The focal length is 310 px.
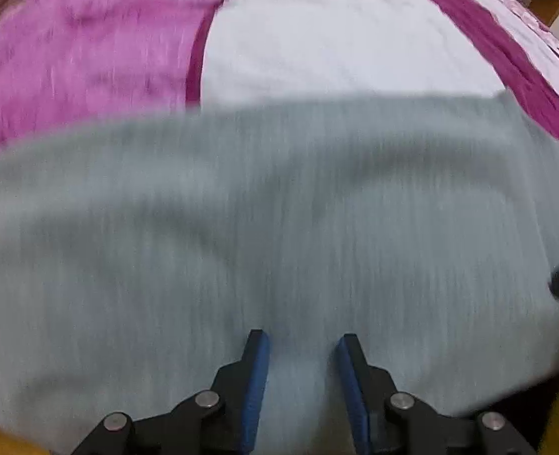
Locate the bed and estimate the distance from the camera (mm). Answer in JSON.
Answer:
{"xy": [338, 21], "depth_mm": 229}

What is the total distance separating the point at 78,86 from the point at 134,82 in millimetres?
43

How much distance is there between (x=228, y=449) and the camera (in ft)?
0.19

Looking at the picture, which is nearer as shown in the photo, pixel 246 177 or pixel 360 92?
pixel 246 177

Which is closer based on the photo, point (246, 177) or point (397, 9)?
point (246, 177)

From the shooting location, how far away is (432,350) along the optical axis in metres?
0.11

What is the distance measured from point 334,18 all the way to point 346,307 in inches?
10.02

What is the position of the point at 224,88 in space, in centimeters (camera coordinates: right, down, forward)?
(-3.2, -7.9, 16.0)

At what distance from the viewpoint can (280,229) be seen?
4.69 inches

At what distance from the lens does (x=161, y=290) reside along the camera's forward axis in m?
0.10

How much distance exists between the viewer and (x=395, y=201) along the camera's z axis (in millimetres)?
133

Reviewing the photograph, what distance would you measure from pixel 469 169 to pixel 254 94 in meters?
0.13

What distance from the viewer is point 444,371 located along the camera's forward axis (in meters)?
0.11

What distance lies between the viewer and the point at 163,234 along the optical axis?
0.11 metres

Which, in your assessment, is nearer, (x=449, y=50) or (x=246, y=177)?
(x=246, y=177)

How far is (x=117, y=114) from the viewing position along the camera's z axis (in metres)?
0.14

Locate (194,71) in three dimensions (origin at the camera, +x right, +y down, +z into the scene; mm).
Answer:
(-52, -95, 165)

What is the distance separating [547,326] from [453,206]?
95 millimetres
